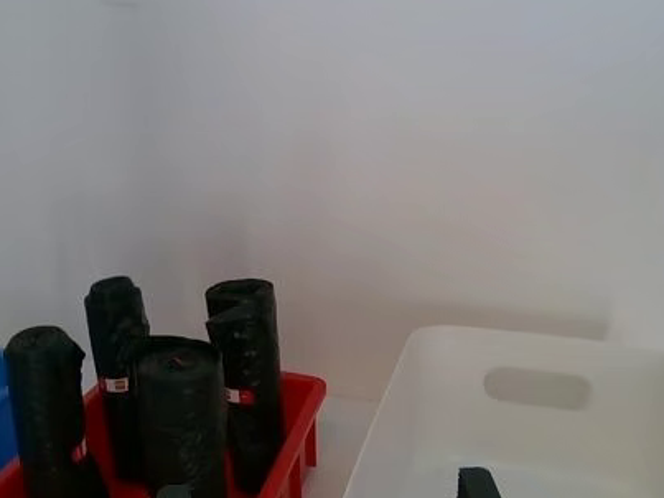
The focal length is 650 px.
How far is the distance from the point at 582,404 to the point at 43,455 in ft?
1.228

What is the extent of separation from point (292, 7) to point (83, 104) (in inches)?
8.48

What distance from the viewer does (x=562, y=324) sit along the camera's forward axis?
0.542 m

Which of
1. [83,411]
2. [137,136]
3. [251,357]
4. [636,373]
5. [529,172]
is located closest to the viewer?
[83,411]

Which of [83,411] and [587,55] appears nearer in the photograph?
[83,411]

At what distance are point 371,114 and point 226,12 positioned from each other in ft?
0.469

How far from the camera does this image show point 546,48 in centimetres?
48.2

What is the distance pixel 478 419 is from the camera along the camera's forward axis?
1.656 ft

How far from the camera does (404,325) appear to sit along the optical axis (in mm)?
580

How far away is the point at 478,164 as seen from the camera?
1.704ft

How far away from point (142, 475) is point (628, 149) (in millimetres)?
440

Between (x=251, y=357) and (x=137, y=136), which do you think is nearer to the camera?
(x=251, y=357)

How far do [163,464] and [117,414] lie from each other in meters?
0.147

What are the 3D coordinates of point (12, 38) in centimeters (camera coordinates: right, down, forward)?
(-28.8, -18.9, 58.6)

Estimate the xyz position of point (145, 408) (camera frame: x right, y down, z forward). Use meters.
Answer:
(-0.098, 0.084, 0.333)

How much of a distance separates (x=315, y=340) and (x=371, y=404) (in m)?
0.080

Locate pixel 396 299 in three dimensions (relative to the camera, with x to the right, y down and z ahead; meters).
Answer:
(0.056, 0.045, 0.574)

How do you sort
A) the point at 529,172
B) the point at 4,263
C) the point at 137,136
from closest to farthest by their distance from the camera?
the point at 529,172, the point at 137,136, the point at 4,263

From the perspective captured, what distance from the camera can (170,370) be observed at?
1.094 ft

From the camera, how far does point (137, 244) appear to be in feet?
2.045

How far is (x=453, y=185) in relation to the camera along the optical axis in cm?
53.0

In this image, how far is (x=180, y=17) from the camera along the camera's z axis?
21.40 inches

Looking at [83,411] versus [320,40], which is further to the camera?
[320,40]
